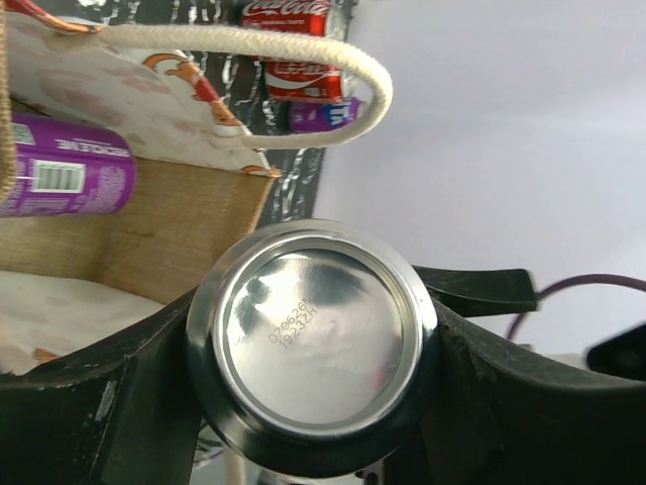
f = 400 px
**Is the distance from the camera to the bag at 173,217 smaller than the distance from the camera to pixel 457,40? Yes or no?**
Yes

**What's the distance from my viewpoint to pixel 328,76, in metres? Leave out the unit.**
0.491

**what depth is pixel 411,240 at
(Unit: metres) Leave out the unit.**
0.769

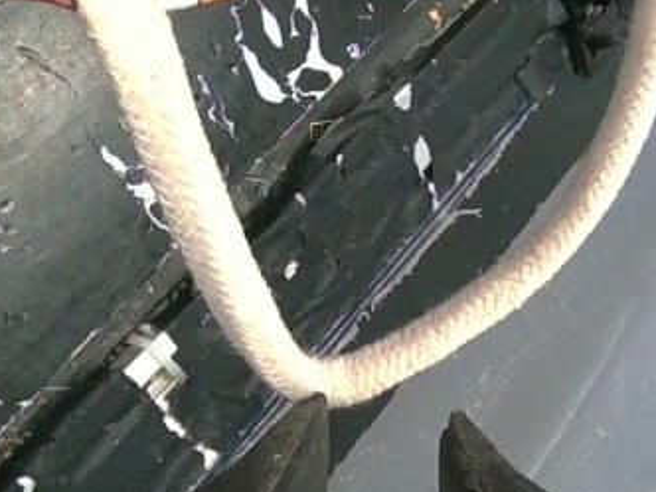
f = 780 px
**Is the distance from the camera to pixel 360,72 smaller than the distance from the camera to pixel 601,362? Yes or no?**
Yes

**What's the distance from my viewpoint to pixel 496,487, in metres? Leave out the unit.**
0.094

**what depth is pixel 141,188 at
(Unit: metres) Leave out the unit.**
0.272

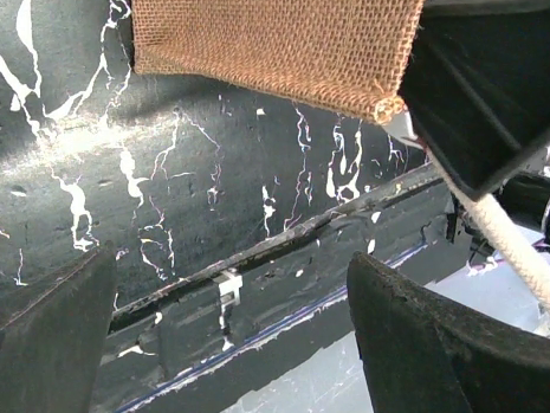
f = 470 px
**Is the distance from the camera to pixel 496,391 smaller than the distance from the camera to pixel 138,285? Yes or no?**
Yes

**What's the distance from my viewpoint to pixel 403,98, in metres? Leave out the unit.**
0.168

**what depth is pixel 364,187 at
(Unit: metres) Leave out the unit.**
0.404

